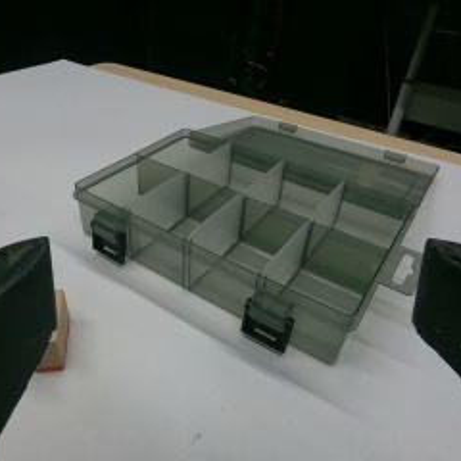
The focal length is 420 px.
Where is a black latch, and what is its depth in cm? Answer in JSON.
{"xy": [267, 327], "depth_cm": 22.4}
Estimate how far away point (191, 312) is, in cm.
25.2
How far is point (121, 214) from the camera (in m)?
0.262
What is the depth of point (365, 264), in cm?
25.0
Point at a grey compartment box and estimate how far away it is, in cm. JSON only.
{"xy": [258, 206], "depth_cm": 27.8}
